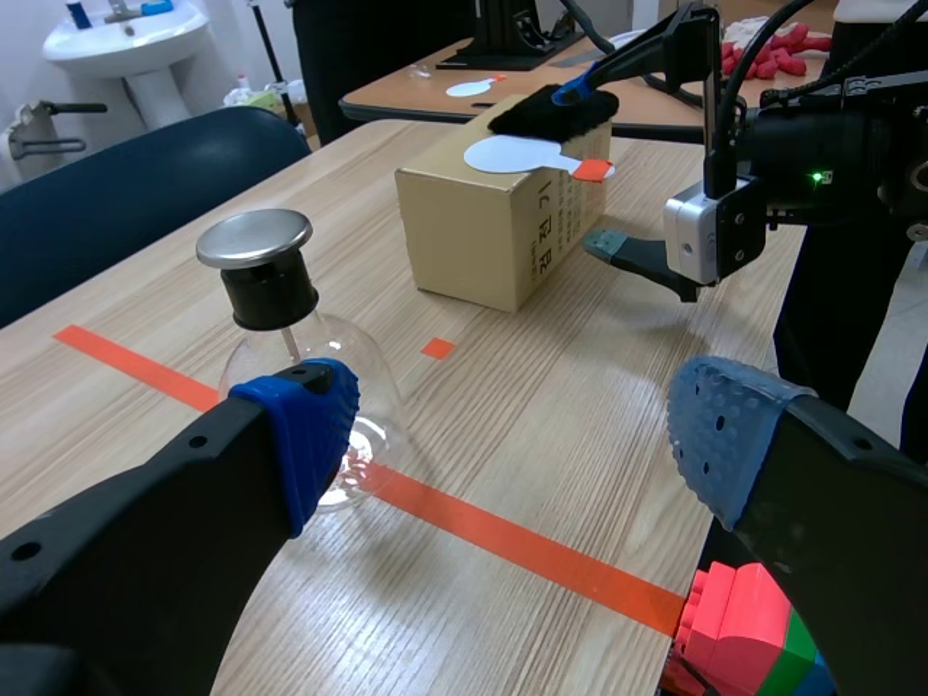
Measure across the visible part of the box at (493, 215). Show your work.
Real span ≈ 13.2 cm
Endpoints: (429, 149), (550, 273)
Span in the image = √((550 - 429)² + (273 - 149)²) = 173 px
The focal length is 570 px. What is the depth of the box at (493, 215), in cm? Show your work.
Distance from the camera = focal length · real span / span in the image = 570 · 13.2 / 173 = 43.5 cm
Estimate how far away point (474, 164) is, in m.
0.400
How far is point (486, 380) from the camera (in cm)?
38.3
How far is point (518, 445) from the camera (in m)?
0.337
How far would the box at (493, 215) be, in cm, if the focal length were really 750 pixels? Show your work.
Distance from the camera = focal length · real span / span in the image = 750 · 13.2 / 173 = 57.2 cm
